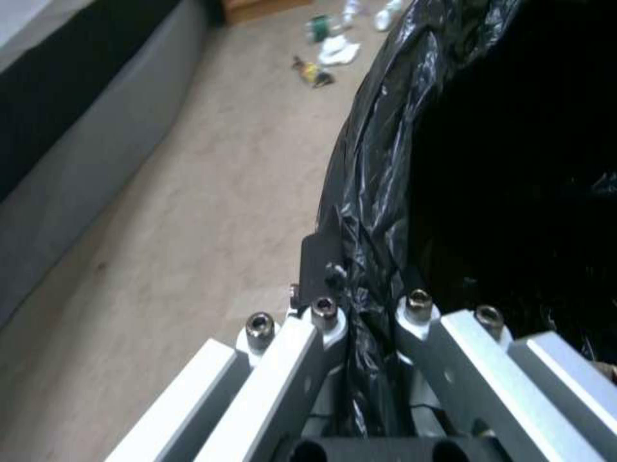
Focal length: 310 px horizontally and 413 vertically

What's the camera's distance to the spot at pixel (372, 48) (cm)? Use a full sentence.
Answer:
Looking through the camera, the spot at pixel (372, 48) is about 102.7 centimetres away.
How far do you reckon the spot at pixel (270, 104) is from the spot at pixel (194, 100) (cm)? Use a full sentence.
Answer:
Between the spot at pixel (270, 104) and the spot at pixel (194, 100), the distance is 30.1 centimetres.
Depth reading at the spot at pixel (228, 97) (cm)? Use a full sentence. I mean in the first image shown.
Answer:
The spot at pixel (228, 97) has a depth from the camera of 103.5 centimetres.
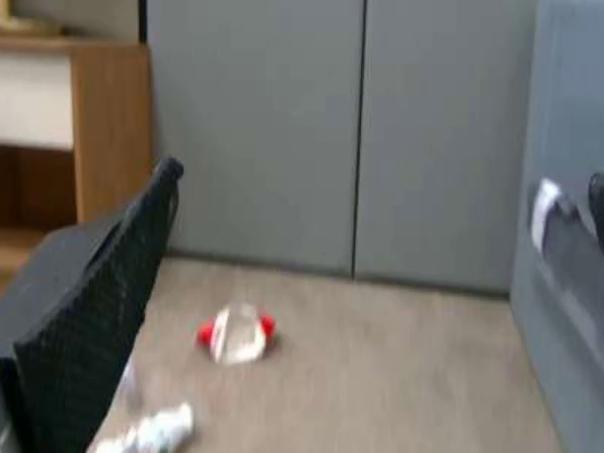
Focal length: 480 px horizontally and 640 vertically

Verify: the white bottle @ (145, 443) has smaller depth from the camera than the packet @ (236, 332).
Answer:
yep
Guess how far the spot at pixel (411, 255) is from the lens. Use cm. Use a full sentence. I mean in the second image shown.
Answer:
The distance between the lens and the spot at pixel (411, 255) is 119.7 centimetres.
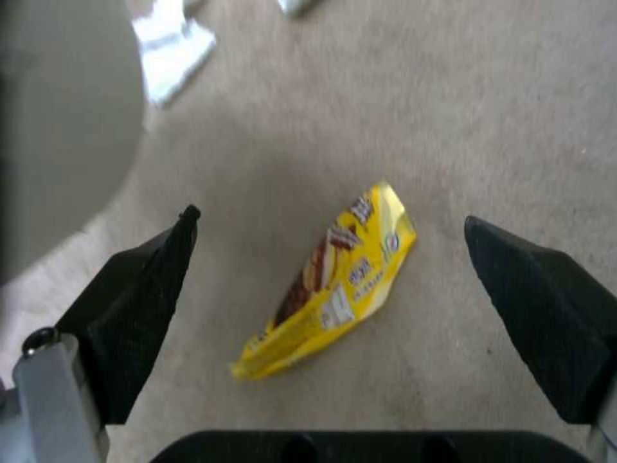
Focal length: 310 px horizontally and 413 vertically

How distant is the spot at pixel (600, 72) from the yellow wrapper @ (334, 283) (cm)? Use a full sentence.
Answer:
The yellow wrapper @ (334, 283) and the spot at pixel (600, 72) sit about 29.6 centimetres from each other.
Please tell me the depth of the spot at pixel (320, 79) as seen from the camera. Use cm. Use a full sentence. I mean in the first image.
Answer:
The spot at pixel (320, 79) is at a depth of 96.4 centimetres.
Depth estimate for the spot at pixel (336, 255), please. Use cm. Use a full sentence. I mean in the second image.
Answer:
The distance between the lens and the spot at pixel (336, 255) is 123.9 centimetres.
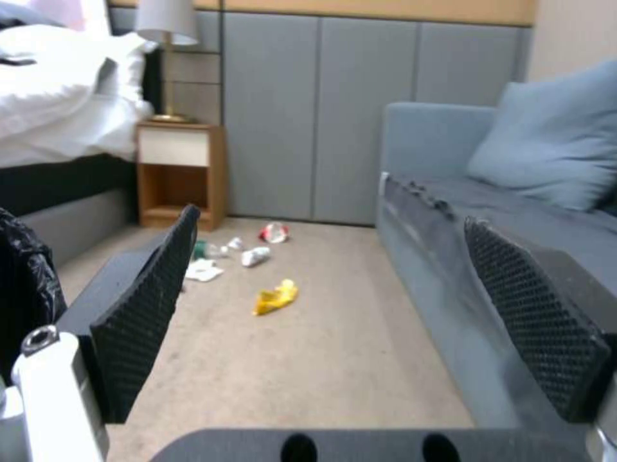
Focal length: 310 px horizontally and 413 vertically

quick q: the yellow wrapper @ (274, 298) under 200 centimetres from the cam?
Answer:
yep
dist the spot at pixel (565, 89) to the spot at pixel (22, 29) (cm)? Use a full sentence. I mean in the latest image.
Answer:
Between the spot at pixel (565, 89) and the spot at pixel (22, 29), the distance is 195.6 centimetres.
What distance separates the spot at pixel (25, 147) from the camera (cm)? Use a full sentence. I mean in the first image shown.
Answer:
The scene depth at the spot at pixel (25, 147) is 60.7 centimetres.
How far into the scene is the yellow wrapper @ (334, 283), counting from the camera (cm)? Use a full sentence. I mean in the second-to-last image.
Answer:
Along the camera's viewing axis, the yellow wrapper @ (334, 283) is 27.3 centimetres out.
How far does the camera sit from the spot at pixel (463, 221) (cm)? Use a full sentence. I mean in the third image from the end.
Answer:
The z-distance from the camera to the spot at pixel (463, 221) is 114.8 centimetres.
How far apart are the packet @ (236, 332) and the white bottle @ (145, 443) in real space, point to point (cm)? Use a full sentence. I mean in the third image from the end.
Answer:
Measured in 3D, the distance from the packet @ (236, 332) to the white bottle @ (145, 443) is 28.2 centimetres.
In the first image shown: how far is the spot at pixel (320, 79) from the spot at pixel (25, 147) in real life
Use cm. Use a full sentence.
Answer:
Measured in 3D, the distance from the spot at pixel (25, 147) to the spot at pixel (320, 79) is 73.0 centimetres.
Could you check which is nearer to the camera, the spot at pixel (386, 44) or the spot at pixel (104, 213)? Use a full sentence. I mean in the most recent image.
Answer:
Of the spot at pixel (386, 44) and the spot at pixel (104, 213), the lower depth value goes to the spot at pixel (104, 213).
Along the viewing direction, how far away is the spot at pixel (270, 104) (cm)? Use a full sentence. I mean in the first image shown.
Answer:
The z-distance from the camera to the spot at pixel (270, 104) is 94.7 centimetres.
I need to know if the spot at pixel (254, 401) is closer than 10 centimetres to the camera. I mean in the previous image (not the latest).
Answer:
nope
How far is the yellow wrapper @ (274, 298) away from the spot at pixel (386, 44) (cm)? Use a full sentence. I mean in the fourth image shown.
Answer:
The distance of the yellow wrapper @ (274, 298) from the spot at pixel (386, 44) is about 131.6 centimetres.
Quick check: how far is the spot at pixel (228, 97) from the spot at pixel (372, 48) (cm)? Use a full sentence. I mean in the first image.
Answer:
A straight line from the spot at pixel (228, 97) to the spot at pixel (372, 48) would be 48.9 centimetres long.
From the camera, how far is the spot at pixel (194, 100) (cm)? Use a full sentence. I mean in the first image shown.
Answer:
The spot at pixel (194, 100) lies at roughly 106.6 centimetres from the camera.
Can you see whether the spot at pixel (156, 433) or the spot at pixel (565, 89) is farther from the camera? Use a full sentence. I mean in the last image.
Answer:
Between the spot at pixel (565, 89) and the spot at pixel (156, 433), the one that lies farther from the camera is the spot at pixel (565, 89).
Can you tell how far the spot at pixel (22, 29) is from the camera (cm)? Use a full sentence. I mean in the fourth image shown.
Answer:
The camera is separated from the spot at pixel (22, 29) by 116.2 centimetres.
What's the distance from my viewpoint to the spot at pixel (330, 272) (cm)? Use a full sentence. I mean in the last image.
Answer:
The scene depth at the spot at pixel (330, 272) is 128.5 centimetres.
